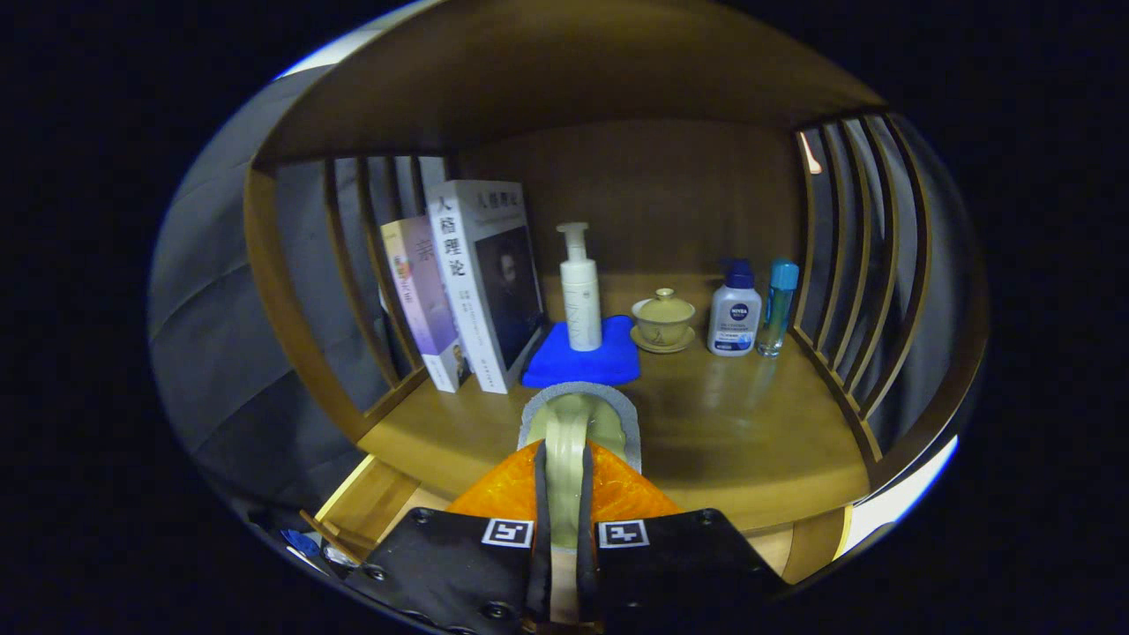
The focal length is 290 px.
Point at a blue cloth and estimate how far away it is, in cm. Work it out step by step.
Location: (605, 367)
Edges: (531, 359), (635, 348)
Size in pixels = √((635 - 531)² + (359 - 348)²) = 105 px
True size ≈ 12.7 cm
Depth = focal length × true size / size in pixels = 290 × 12.7 / 105 = 35.1 cm
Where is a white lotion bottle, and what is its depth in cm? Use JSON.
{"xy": [578, 267], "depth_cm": 32.5}
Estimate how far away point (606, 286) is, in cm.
42.9
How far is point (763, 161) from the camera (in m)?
0.266
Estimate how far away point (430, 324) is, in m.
0.296
